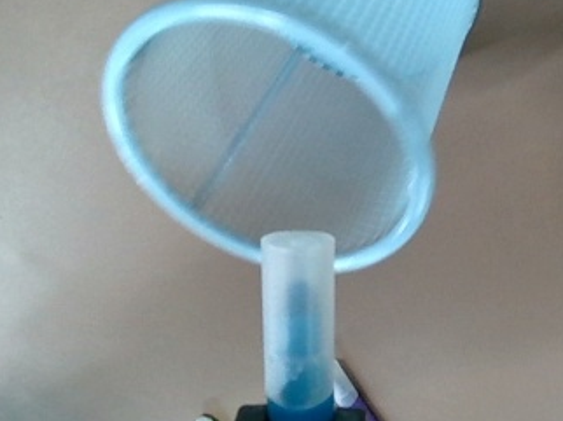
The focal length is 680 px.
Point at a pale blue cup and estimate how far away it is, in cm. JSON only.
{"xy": [273, 96], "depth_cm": 24.1}
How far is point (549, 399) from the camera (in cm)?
38.9
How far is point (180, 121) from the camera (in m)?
0.205
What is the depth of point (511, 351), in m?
0.369
